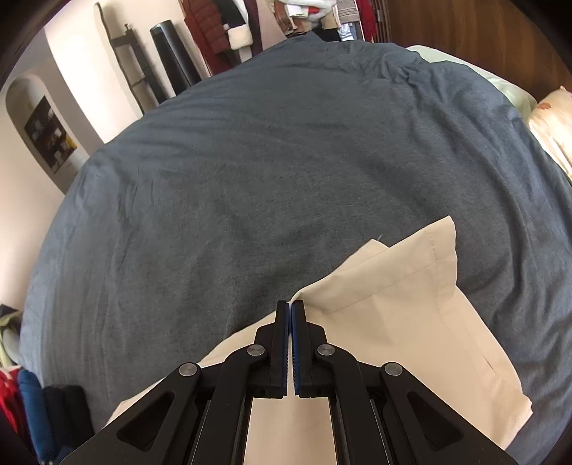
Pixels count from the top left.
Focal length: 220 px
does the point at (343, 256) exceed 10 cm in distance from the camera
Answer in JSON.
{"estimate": true}
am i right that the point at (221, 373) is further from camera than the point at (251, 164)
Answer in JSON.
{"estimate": false}
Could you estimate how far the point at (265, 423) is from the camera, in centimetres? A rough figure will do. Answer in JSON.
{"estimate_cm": 12}
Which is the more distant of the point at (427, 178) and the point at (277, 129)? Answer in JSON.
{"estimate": "point at (277, 129)"}
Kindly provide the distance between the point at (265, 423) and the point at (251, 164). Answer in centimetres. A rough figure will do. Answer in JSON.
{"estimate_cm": 28}
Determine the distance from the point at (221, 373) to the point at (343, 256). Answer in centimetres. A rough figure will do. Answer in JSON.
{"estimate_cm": 14}
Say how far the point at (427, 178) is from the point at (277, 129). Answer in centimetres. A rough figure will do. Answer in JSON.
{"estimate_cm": 23}
